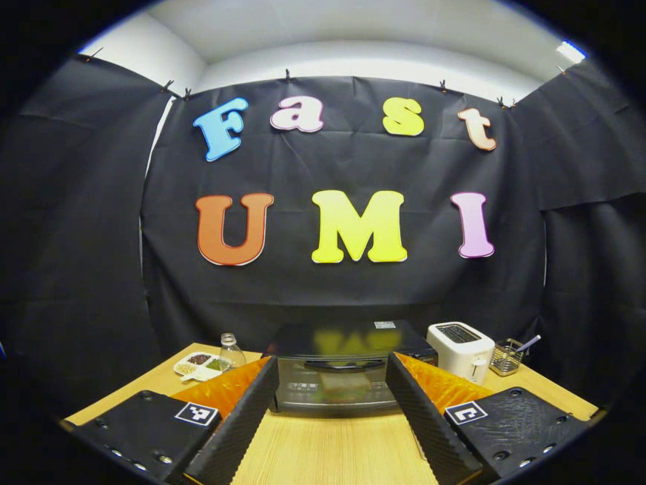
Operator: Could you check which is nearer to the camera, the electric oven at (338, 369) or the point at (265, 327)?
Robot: the electric oven at (338, 369)
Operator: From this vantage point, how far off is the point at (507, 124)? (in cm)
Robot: 75.3 cm
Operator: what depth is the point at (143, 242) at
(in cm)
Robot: 75.7 cm
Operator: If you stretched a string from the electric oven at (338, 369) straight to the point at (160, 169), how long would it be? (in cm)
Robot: 102.3 cm
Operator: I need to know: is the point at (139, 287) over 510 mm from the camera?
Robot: yes
